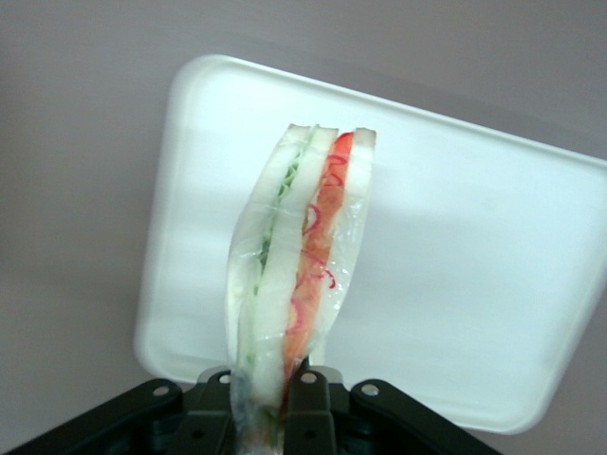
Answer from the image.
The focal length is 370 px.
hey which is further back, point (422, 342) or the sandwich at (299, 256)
point (422, 342)

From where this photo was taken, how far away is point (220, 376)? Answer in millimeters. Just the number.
118

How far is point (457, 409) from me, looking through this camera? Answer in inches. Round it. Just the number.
14

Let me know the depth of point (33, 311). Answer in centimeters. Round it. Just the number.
31

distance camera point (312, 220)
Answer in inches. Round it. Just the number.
5

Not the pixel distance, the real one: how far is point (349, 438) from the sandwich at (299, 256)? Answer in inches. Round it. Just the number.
2

